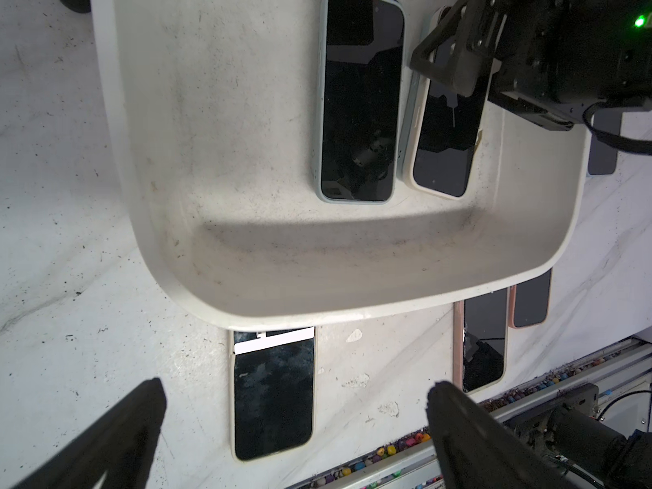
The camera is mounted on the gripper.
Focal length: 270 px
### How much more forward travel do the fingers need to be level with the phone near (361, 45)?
8.2 in more.

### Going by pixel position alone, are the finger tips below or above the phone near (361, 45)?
In the frame, the finger tips are below the phone near (361, 45).

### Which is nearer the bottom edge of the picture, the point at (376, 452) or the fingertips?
The point at (376, 452) is nearer the bottom of the picture than the fingertips.

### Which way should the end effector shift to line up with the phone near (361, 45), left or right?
Right!

